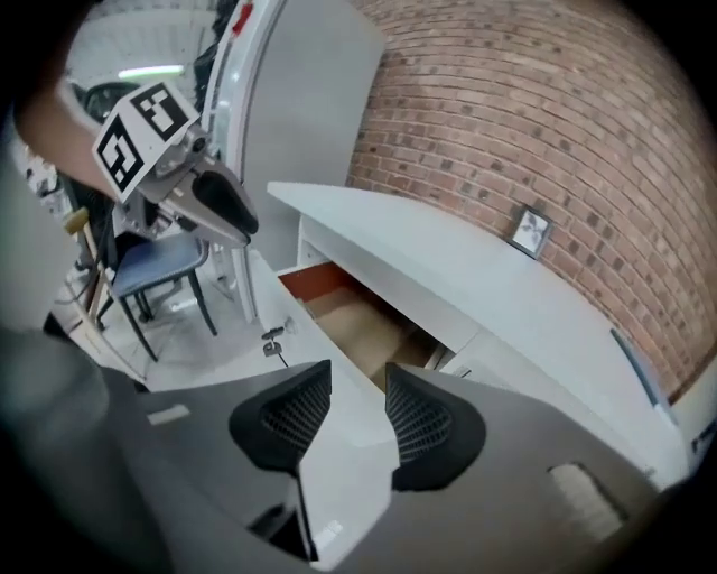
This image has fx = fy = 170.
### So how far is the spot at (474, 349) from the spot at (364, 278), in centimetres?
around 15.4 centimeters

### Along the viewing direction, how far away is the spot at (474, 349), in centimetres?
around 14.7 centimeters

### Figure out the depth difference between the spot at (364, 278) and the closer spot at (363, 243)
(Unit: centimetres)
around 10.0 centimeters

